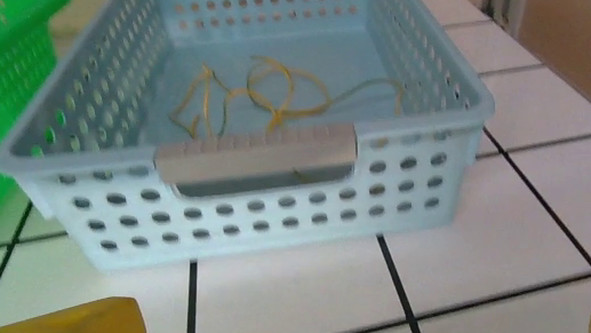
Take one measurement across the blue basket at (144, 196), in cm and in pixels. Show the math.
Real size ~ 20.6 cm
Edges: (13, 129), (470, 68)
Size in pixels = sqrt((470 - 13)**2 + (129 - 68)**2) = 461 px
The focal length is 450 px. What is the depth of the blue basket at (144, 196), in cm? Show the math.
Depth = focal length * real size / size in pixels = 450 * 20.6 / 461 = 20.1 cm
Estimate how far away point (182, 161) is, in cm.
17.6
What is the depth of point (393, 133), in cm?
18.6
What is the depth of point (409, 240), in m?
0.245
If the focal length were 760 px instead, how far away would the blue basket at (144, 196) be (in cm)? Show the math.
Depth = focal length * real size / size in pixels = 760 * 20.6 / 461 = 34.0 cm
